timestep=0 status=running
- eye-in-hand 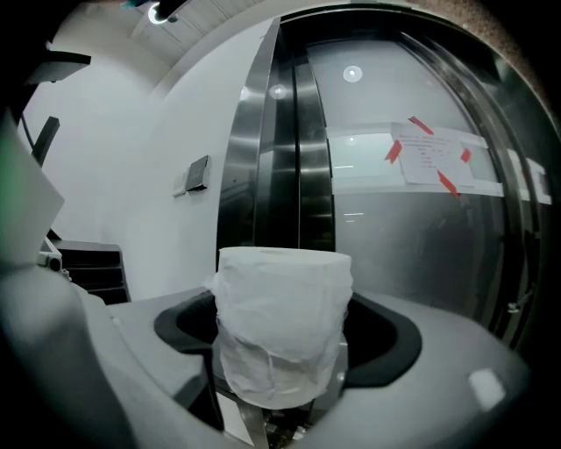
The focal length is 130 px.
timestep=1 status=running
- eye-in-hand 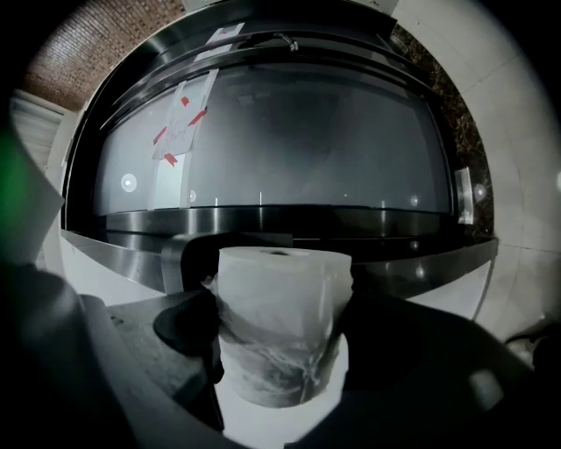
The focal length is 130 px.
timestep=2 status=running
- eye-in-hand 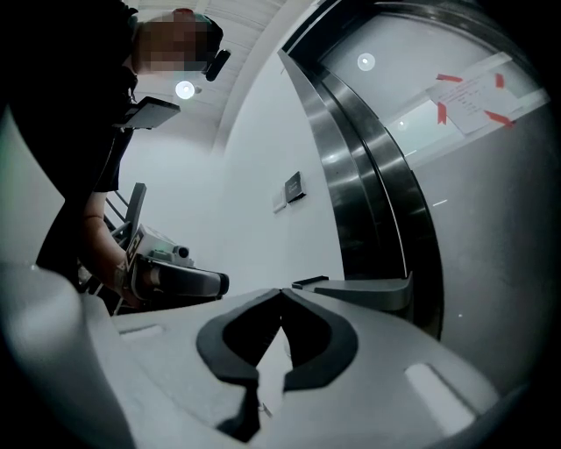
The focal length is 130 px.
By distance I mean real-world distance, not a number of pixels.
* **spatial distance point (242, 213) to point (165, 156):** 3.478 m.
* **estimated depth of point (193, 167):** 2.832 m.
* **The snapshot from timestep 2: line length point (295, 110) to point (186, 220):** 2.917 m.
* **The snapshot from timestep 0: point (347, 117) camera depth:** 0.362 m.
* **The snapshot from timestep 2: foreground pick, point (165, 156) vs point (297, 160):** Point (297, 160).
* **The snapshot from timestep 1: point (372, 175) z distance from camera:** 0.360 m.
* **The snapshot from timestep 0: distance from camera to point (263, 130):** 0.199 m.
